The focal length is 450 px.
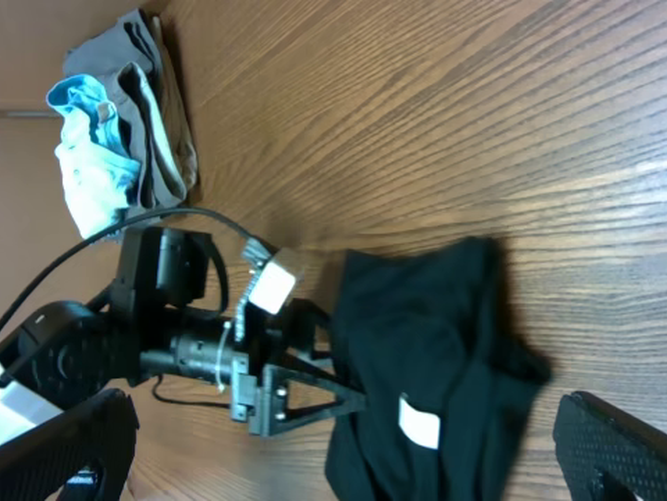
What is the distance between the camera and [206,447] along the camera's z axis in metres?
0.680

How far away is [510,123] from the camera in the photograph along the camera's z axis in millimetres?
302

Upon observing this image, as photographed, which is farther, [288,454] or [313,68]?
[288,454]

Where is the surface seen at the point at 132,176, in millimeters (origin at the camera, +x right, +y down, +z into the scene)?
(-256, -95, 581)

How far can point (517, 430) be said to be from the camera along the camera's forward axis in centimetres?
31.5

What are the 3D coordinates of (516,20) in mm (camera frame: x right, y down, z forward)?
(121, -152, 293)

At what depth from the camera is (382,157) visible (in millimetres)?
385

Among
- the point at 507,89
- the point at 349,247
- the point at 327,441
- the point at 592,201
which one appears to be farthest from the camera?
the point at 327,441

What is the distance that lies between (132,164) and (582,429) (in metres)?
0.605

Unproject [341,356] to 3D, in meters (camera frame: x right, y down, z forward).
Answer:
(0.007, 0.095, 0.405)

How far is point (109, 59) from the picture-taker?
606 millimetres

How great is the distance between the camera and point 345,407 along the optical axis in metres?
0.347

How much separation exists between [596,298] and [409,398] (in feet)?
0.508

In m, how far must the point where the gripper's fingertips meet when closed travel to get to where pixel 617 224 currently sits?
0.242

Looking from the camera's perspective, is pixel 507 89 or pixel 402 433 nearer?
pixel 507 89

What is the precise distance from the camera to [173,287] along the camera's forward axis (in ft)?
1.185

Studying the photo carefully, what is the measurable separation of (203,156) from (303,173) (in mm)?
204

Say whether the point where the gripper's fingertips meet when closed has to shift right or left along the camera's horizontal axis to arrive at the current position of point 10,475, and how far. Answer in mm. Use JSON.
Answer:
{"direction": "left", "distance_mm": 46}

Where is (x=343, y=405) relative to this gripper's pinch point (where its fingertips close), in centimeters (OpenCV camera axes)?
(0.6, 8.5, 25.2)

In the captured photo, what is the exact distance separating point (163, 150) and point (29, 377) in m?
0.353

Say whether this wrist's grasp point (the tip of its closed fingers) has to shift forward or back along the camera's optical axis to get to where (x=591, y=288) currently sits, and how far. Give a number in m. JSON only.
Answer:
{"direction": "forward", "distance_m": 0.181}

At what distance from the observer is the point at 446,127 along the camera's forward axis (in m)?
0.338

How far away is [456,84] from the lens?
32.9 centimetres

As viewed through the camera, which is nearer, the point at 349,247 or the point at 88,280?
the point at 349,247

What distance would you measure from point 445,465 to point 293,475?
0.243 metres

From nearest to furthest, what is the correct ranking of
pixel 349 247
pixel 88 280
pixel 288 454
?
pixel 349 247 < pixel 288 454 < pixel 88 280

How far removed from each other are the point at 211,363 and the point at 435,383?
17.2 centimetres
